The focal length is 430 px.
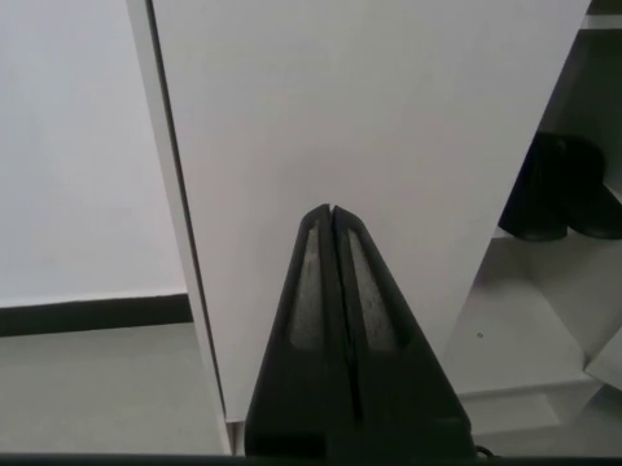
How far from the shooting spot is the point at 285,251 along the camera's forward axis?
0.296 metres

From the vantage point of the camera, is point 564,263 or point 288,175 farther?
point 564,263

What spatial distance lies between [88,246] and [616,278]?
2.222 ft

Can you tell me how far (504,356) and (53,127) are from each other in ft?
2.035

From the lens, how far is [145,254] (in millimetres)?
615

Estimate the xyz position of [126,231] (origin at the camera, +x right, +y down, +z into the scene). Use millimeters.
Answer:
(-260, -3, 584)

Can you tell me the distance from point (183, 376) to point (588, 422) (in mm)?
612

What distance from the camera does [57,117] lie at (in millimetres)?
473

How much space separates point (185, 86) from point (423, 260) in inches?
8.47

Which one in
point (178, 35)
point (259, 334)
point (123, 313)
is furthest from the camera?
point (123, 313)

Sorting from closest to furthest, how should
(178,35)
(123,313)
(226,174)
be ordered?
1. (178,35)
2. (226,174)
3. (123,313)

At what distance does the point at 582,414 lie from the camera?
639 millimetres

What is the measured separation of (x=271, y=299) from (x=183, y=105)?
0.164 metres

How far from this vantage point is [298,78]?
0.220 metres

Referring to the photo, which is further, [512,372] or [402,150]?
[512,372]

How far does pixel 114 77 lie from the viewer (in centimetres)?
45.6

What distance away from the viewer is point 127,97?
47.1 centimetres

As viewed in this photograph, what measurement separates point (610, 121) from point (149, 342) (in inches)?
27.65

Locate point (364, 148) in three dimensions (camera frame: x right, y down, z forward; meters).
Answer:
(0.032, -0.051, 0.256)

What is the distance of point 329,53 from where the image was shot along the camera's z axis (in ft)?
0.709

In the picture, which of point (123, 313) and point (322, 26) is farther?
point (123, 313)

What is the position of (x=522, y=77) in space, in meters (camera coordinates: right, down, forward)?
(0.121, -0.089, 0.246)

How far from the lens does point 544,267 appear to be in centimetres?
62.2
